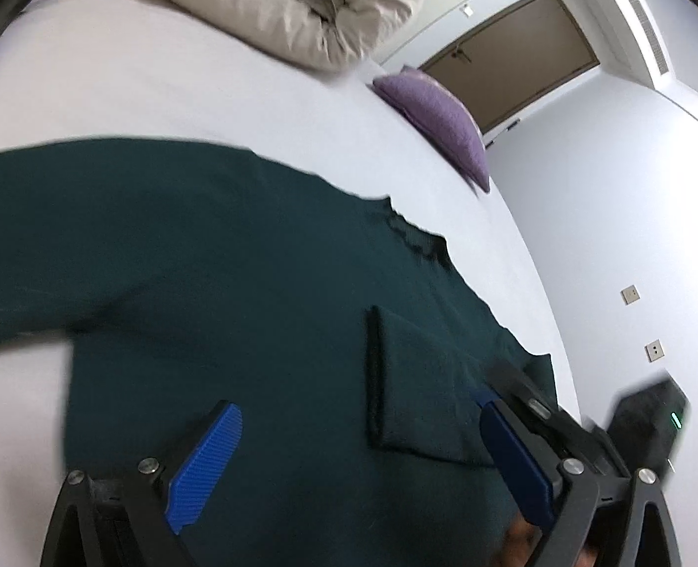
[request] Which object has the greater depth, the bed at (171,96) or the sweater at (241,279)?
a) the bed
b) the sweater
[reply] a
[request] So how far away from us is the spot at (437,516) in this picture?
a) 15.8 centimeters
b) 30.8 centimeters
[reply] a
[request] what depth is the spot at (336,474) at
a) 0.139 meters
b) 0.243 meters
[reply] a
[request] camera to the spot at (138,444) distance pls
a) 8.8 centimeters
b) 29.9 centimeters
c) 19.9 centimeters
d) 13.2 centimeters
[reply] a
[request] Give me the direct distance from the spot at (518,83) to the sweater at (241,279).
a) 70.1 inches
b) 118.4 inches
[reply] b
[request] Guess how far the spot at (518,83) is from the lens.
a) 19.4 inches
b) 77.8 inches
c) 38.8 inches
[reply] b
